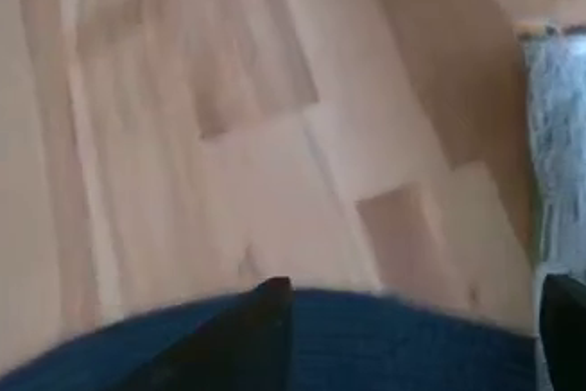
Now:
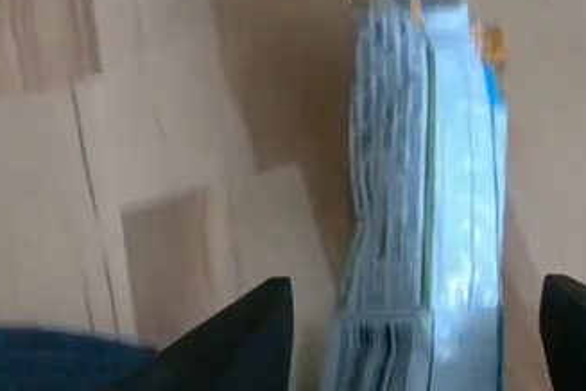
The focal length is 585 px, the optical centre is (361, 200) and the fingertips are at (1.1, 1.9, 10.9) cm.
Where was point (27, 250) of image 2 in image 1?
[291, 233]
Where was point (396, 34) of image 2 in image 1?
[561, 63]
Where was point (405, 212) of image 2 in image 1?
out of view
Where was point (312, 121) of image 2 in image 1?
[488, 127]
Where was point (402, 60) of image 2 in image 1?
[569, 81]
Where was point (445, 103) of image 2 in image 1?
out of view
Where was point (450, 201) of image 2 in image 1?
out of view
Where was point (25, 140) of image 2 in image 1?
[272, 155]
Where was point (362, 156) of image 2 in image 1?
[545, 153]
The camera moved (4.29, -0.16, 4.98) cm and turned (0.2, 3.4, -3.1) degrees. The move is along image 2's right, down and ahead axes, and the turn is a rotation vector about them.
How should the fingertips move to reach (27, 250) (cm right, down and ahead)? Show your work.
In image 1: (291, 233)
Lens distortion: small
Corrected for the turn = (291, 233) rotated by (-0.2, -3.4, 3.1) degrees = (254, 231)
Parallax in x = 254 - 27 = 227 px
Pixels from centre = 254 - 361 = -107 px
Depth = (focal length * move right - pixels from centre * move ahead) / parallax = (585 * 4.29 - (-107) * 4.98) / 227 = (2509.65 - (-532.86)) / 227 = 3042.51 / 227 = 13.4 cm
Right of the camera = (x - centre x) * depth / focal length = (27 - 361) * 13.4 / 585 = -7.7 cm
Down from the camera = (y - centre y) * depth / focal length = (250 - 200) * 13.4 / 585 = 1.1 cm
From the fingertips = (right, down, depth) - fingertips = (-7.7, 1.1, 13.4) - (1.1, 1.9, 10.9) = (-8.8, -0.8, 2.5) cm
Would closing now pinch that exact spot? no
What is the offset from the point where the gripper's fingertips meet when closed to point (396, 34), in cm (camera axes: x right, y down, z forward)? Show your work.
In image 1: (561, 63)
Lens distortion: small
Corrected for the turn = (561, 63) rotated by (-0.2, -3.4, 3.1) degrees = (530, 78)
Parallax in x = 530 - 396 = 134 px
Pixels from centre = 530 - 361 = 169 px
Depth = (focal length * move right - pixels from centre * move ahead) / parallax = (585 * 4.29 - 169 * 4.98) / 134 = (2509.65 - 841.62) / 134 = 1668.03 / 134 = 12.4 cm
Right of the camera = (x - centre x) * depth / focal length = (396 - 361) * 12.4 / 585 = 0.7 cm
Down from the camera = (y - centre y) * depth / focal length = (34 - 200) * 12.4 / 585 = -3.5 cm
From the fingertips = (right, down, depth) - fingertips = (0.7, -3.5, 12.4) - (1.1, 1.9, 10.9) = (-0.4, -5.4, 1.5) cm
Would closing now pinch that exact spot? no
